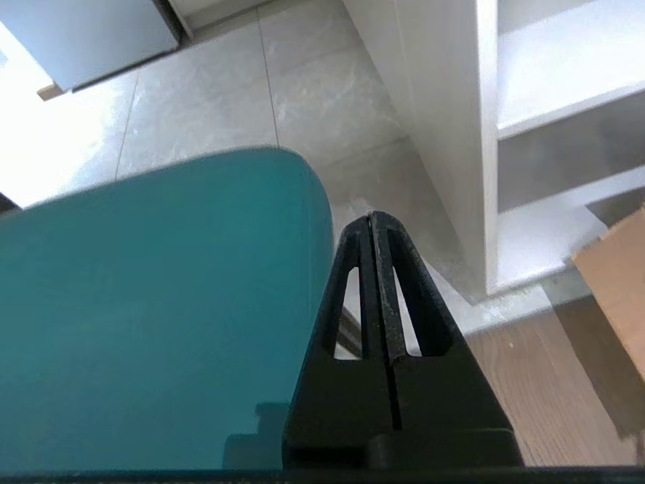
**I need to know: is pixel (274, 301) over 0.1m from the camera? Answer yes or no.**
Yes.

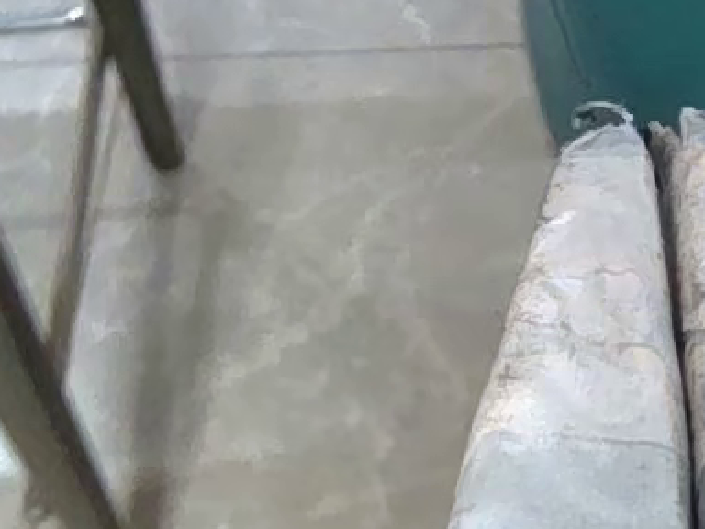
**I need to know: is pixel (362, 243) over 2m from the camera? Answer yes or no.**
No.

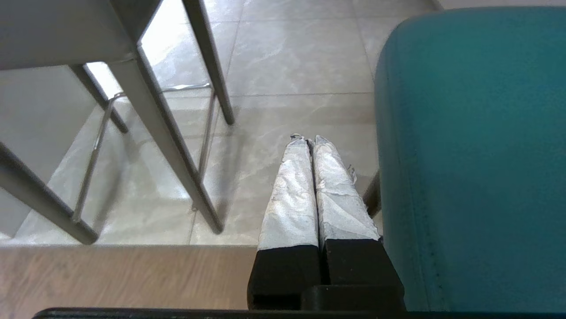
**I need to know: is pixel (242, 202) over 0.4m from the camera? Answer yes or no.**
Yes.

